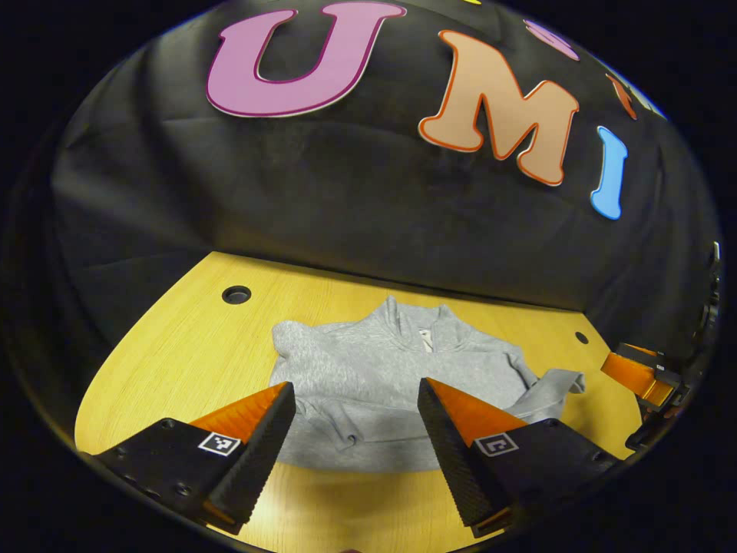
Q1. In this image, is point (x=444, y=279) over 10 inches away from the camera? True or false?
A1. true

Q2. From the viewpoint of this shot, is point (x=346, y=140) under 6 inches away? True or false?
A2. false

Q3. How far away from the viewer does point (x=295, y=226) sit? Reply in plain English.
A3. I'd estimate 16.2 inches.

Q4. What is the Euclidean distance between point (x=346, y=140) and point (x=262, y=168)? Reply in plain English.
A4. Roughly 5.8 inches in a straight line.

